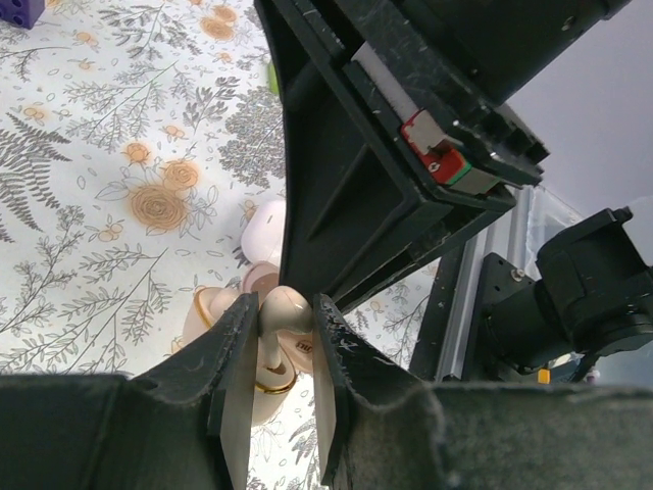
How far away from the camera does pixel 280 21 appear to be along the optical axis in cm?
14.8

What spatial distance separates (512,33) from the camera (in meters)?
0.12

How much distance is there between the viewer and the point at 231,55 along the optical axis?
48.6cm

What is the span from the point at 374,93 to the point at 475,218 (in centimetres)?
5.4

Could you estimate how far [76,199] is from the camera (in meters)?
0.30

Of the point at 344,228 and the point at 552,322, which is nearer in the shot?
the point at 344,228

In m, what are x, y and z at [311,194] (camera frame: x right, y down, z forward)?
(-0.006, -0.018, 0.155)

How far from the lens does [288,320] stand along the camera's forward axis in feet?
0.45

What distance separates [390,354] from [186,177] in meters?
0.22

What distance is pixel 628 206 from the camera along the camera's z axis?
0.32m

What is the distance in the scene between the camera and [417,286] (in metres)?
0.42

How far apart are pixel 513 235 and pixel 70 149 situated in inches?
18.78

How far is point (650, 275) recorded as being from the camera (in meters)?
0.29

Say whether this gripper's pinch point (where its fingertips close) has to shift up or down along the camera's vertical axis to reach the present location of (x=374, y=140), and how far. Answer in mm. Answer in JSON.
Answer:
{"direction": "up", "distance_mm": 49}

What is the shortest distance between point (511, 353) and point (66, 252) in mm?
361

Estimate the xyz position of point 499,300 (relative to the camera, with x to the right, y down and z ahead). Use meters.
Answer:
(0.169, 0.055, 0.445)

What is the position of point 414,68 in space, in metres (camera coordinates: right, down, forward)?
(0.021, -0.042, 0.107)

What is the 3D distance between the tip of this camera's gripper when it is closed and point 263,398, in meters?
0.03

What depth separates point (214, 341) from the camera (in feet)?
0.32

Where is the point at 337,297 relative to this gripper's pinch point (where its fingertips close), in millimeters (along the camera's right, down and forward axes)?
(18, -2, 2)

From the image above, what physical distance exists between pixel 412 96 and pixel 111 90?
35.4cm

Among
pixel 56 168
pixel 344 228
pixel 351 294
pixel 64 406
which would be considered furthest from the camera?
pixel 56 168

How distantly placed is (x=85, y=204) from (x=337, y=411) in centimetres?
29.7

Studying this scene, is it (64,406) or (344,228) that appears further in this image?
(344,228)

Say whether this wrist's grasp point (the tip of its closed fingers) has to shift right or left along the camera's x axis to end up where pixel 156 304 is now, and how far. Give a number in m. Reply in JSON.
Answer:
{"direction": "left", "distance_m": 0.099}

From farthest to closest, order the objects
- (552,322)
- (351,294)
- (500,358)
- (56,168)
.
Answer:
(500,358)
(552,322)
(56,168)
(351,294)

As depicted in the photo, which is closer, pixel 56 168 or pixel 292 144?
pixel 292 144
